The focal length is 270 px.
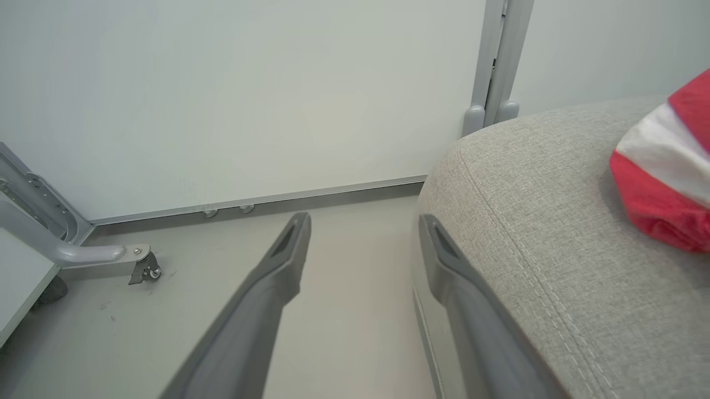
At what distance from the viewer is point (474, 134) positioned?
0.983 feet

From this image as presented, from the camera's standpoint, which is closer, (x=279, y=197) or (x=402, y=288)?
(x=402, y=288)

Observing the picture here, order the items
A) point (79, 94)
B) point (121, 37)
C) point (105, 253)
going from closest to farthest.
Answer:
point (121, 37) → point (79, 94) → point (105, 253)

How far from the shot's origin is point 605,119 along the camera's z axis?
236 mm

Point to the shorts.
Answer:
[665, 183]

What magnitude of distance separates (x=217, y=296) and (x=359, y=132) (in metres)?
0.445

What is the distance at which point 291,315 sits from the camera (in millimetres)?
508

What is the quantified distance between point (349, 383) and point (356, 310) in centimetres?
11.6

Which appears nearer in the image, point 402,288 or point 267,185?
point 402,288

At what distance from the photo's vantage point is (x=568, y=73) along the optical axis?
0.497 meters

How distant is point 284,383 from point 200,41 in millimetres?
561

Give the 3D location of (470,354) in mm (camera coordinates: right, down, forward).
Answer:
(28, 37, 64)

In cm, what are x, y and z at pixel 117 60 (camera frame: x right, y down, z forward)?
(-39.3, -23.1, 43.3)

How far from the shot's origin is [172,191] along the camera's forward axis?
622 millimetres

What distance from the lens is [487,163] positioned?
0.810ft

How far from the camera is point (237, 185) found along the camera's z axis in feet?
2.045

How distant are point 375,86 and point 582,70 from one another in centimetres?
39.2

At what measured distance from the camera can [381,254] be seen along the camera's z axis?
0.580 meters
